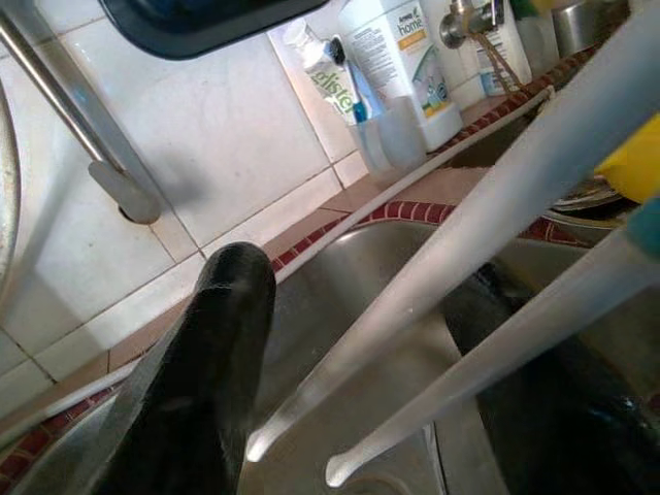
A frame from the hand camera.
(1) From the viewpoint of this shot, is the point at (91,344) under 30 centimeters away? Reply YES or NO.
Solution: NO
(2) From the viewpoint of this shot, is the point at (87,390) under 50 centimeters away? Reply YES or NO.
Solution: YES
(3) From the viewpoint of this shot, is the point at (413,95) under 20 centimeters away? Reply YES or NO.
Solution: NO
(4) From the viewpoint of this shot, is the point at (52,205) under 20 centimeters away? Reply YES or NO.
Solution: NO
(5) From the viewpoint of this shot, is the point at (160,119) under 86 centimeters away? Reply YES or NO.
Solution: YES
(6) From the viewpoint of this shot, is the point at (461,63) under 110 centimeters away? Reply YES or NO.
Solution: YES
